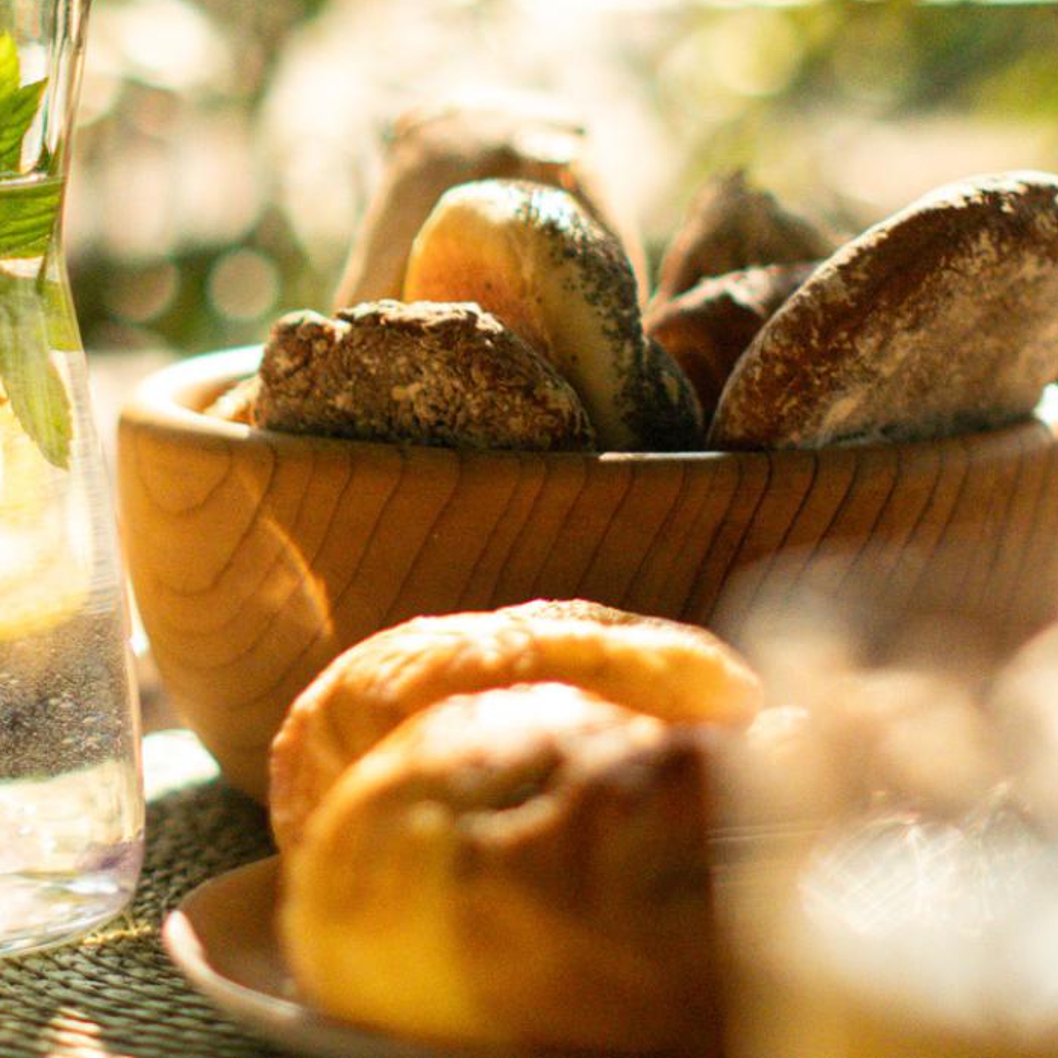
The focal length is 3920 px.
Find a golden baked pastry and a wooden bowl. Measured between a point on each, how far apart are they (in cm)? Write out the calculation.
Golden baked pastry: pixel (494, 661), depth ≈ 96.4 cm
Wooden bowl: pixel (543, 531), depth ≈ 105.8 cm
Difference across the image ≈ 3.5 cm
Depth difference = 105.8 - 96.4 = 9.4 cm
Straight-line distance = sqrt(difference across the image^2 + depth difference^2) = sqrt(3.5^2 + 9.4^2) = 10.0 cm
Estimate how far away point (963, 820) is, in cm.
84.5
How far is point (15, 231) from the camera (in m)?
1.00
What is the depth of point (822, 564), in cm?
105.8
